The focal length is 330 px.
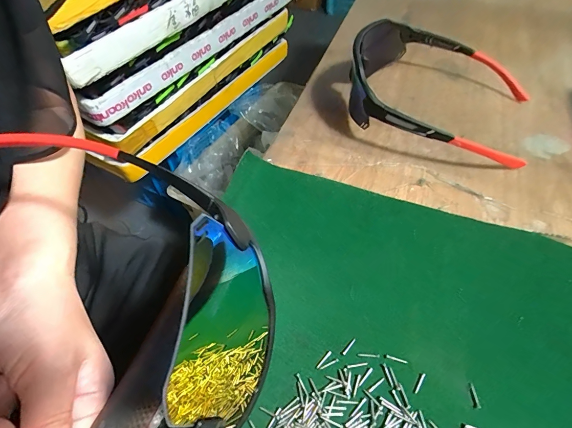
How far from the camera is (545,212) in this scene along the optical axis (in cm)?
26.2

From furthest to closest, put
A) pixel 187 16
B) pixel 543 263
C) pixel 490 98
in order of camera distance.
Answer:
1. pixel 187 16
2. pixel 490 98
3. pixel 543 263

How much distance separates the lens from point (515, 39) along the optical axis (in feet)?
1.445

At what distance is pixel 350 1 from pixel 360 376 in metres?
1.676

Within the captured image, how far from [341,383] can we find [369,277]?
0.241ft

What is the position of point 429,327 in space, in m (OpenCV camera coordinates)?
(0.090, 0.072, 0.209)

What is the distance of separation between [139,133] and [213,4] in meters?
0.306

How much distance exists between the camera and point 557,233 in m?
0.250

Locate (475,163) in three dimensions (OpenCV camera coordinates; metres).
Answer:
(0.168, -0.045, 0.295)

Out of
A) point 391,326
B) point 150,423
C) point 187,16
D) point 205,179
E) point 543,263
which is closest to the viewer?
point 150,423

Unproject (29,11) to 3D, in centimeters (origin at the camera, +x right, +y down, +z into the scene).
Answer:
(-15.4, -12.2, 20.0)

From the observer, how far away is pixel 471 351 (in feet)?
0.659

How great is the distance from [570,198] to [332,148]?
202mm

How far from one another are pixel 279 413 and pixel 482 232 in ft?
0.636

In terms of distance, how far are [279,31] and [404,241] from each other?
95.2 centimetres

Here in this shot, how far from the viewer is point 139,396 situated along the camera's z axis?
0.178m

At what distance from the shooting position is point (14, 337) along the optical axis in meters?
0.165

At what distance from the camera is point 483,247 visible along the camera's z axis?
243 millimetres

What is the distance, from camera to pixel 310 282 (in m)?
0.226

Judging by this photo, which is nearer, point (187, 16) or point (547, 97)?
point (547, 97)

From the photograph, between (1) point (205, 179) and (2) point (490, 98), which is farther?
(1) point (205, 179)

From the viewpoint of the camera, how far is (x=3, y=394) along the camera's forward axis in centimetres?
16.0
